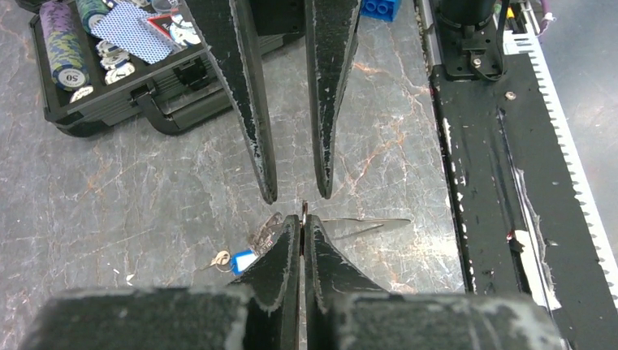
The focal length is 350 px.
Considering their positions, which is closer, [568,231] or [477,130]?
[568,231]

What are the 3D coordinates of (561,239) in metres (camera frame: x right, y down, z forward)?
(0.236, 0.061, 0.325)

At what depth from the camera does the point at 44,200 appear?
1.332 feet

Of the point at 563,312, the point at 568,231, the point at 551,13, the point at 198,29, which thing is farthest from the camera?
the point at 551,13

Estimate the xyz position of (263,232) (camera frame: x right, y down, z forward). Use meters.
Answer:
(-0.047, 0.060, 0.362)

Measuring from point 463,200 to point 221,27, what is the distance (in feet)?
1.038

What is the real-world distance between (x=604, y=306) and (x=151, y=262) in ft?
1.386

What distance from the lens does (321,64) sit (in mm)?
112

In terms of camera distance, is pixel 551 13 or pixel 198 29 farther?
pixel 551 13

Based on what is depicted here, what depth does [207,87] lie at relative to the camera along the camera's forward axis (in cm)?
43.4

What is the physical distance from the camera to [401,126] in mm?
399

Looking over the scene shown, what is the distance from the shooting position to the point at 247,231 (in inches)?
14.35

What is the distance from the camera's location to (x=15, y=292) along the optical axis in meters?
0.362

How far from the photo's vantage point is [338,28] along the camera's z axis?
10.7 cm

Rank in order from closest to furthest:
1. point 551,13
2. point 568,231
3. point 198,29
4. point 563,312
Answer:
point 198,29
point 563,312
point 568,231
point 551,13

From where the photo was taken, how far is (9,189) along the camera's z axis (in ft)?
1.371

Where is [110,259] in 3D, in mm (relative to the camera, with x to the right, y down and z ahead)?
(-210, 89, 367)

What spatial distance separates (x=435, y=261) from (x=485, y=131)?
0.157 metres

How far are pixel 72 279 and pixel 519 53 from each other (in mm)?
566

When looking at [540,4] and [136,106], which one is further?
[540,4]

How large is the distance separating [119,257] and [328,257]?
0.344 meters

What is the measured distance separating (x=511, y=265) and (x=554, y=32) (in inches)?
11.86

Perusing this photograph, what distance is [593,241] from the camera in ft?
1.062
